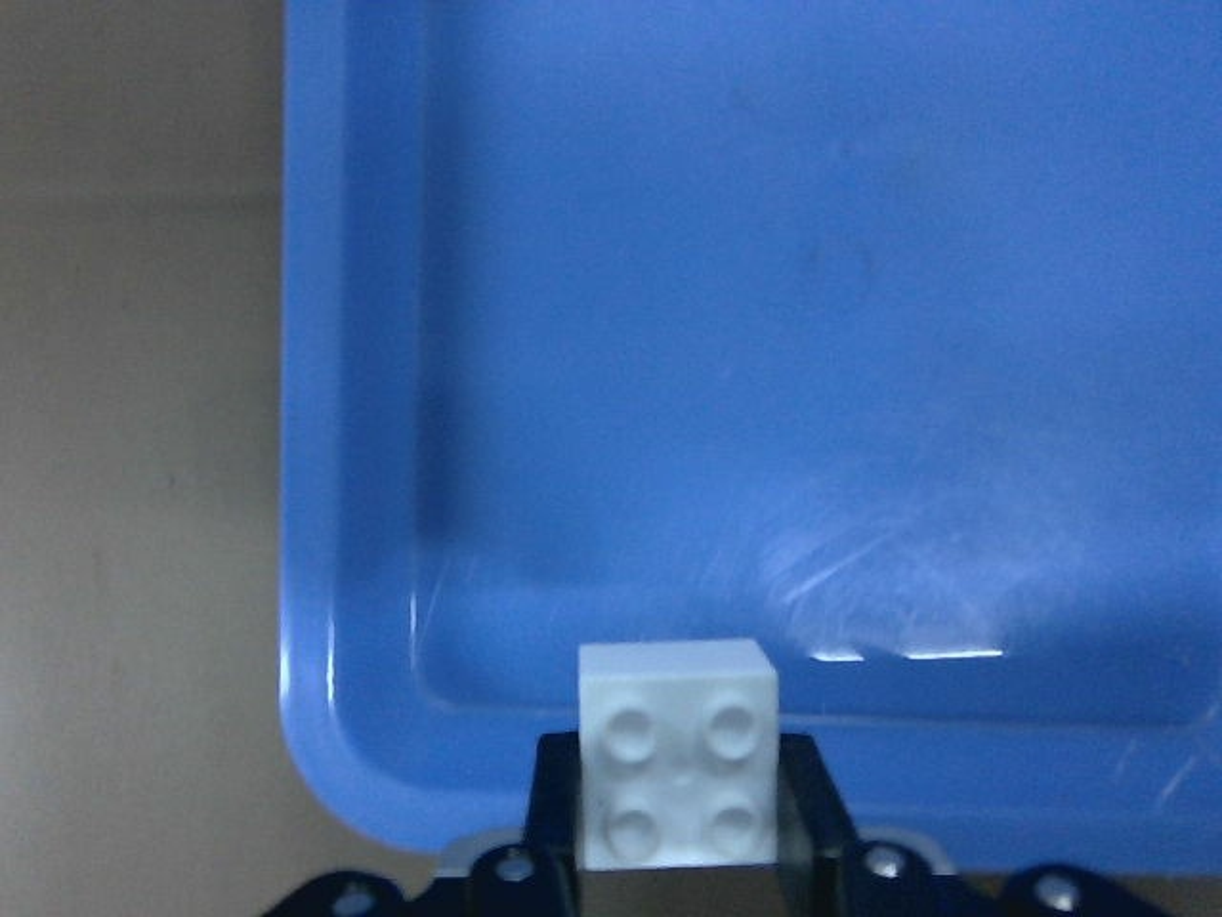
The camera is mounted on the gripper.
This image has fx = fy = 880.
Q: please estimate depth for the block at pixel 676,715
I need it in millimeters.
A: The block at pixel 676,715 sits about 146 mm away.
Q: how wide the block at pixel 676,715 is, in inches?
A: Just about 1.3 in.
